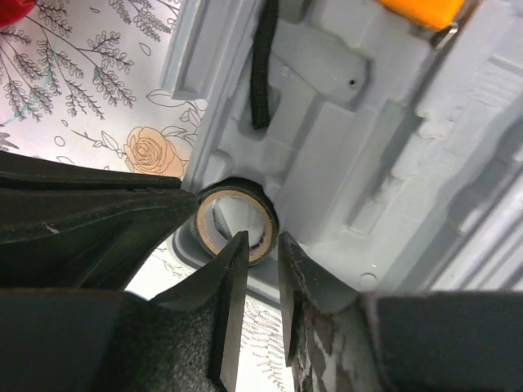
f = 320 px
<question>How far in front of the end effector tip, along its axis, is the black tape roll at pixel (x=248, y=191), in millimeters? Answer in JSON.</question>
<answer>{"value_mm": 13}</answer>
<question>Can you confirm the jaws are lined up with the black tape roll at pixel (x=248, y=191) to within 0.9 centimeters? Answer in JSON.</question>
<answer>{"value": false}</answer>
